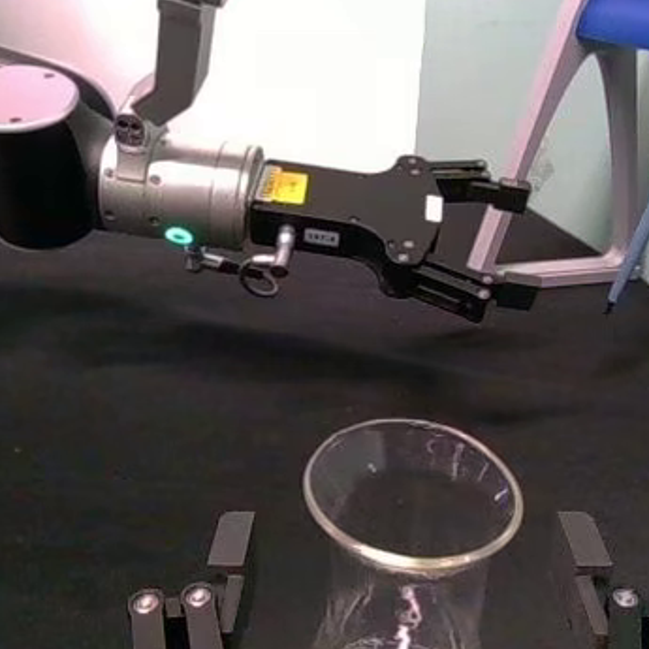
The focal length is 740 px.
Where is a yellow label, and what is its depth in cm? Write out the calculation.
Pixel: (284, 187)
Endpoints: (262, 181), (306, 192)
Size in the image = sqrt((306 - 262)**2 + (192 - 181)**2) = 45 px
Physical size ~ 2.3 cm
Distance = focal length * physical size / size in the image = 740 * 2.3 / 45 = 37.8 cm
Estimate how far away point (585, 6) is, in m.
0.53
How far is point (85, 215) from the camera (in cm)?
38.4
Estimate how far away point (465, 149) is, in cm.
97.2
